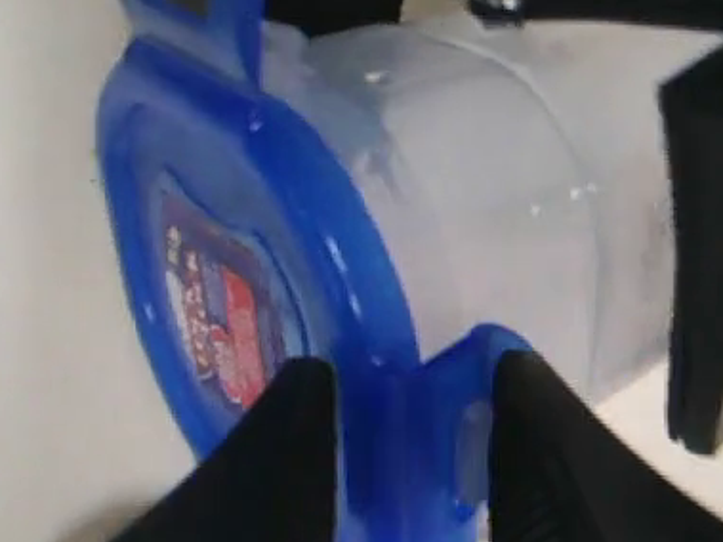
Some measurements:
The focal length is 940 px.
depth check: the spot at (502, 516) vs the spot at (63, 506), which is farther
the spot at (63, 506)
what is distance of the spot at (90, 205) to the camera
9.4 in
How far does the spot at (79, 514) sit from the spot at (502, 516)?
6.7 in
What's the distance to the spot at (79, 514) from the camera position?
9.8 in
